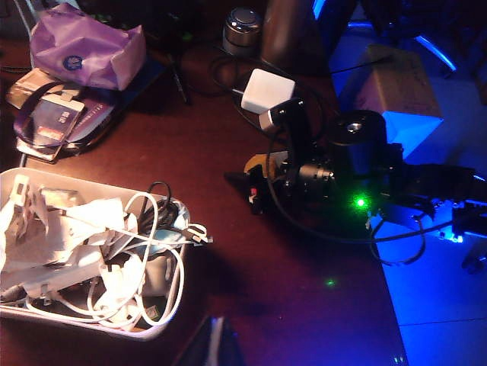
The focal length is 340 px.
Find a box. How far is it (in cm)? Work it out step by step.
Pixel: (391, 87)
Edges: (361, 68), (437, 126)
Size in pixels = √((437 − 361)² + (126 − 68)²) = 96 px
Actual size ≈ 18.1 cm
Depth = focal length × actual size ÷ size in pixels = 340 × 18.1 ÷ 96 = 64.1 cm
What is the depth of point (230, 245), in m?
0.484
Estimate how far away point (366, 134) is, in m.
0.338
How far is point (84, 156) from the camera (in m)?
0.510
